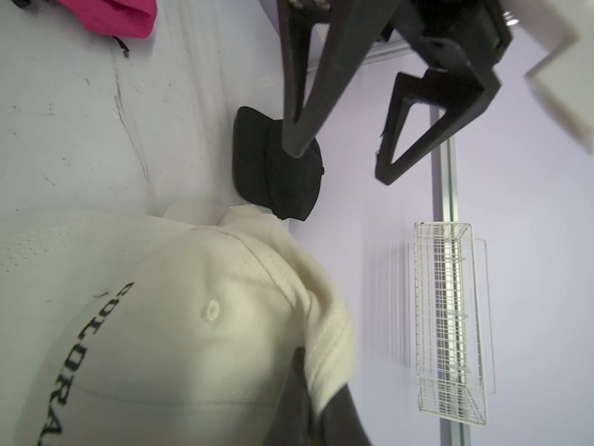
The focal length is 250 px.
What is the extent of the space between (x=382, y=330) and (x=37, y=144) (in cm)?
60.4

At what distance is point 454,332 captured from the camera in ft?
1.525

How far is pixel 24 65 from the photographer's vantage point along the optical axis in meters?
0.233

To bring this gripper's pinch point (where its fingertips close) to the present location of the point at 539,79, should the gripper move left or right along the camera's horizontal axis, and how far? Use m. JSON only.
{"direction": "right", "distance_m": 0.087}

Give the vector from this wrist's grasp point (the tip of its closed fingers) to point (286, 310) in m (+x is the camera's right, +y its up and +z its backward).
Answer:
(-0.011, 0.016, -0.006)

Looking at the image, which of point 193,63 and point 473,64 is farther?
point 193,63

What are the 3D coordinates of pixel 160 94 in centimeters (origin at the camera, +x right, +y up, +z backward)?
(-18.3, 16.3, -34.8)

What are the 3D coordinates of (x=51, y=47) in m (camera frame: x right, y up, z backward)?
(-0.232, 0.155, -0.249)

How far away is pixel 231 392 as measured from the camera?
10.2cm

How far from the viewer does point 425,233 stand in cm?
53.5

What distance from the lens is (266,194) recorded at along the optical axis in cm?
51.5

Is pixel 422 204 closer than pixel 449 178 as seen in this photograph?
No

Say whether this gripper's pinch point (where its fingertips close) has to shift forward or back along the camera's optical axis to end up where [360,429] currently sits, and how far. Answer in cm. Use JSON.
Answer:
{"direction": "back", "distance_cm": 3.6}

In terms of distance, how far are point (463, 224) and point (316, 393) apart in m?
0.461

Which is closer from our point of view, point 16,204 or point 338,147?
point 16,204

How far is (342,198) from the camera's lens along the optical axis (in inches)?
26.00

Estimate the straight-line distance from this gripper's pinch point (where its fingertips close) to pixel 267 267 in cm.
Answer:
3.9

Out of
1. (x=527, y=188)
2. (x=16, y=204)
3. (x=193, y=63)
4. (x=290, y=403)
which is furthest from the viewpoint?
(x=527, y=188)

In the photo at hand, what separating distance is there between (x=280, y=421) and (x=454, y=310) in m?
0.528

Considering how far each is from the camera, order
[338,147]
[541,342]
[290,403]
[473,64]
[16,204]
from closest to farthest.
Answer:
[290,403] → [473,64] → [16,204] → [541,342] → [338,147]

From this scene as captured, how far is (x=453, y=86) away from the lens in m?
0.150

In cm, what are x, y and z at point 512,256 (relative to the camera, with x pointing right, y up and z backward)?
(42.3, -6.1, -46.4)

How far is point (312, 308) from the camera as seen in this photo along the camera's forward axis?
0.088 metres

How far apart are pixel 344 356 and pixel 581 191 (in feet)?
2.103

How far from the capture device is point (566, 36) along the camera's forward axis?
0.074 metres

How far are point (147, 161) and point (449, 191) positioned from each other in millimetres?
559

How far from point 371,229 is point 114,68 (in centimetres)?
53.4
